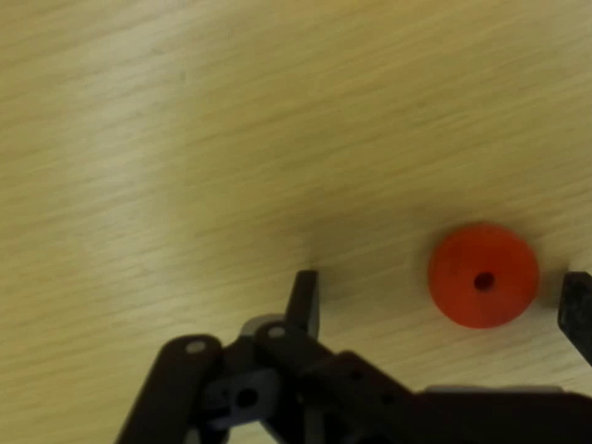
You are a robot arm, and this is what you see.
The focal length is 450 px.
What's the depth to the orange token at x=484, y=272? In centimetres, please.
15.2 centimetres
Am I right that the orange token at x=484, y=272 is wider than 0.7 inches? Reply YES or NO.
YES
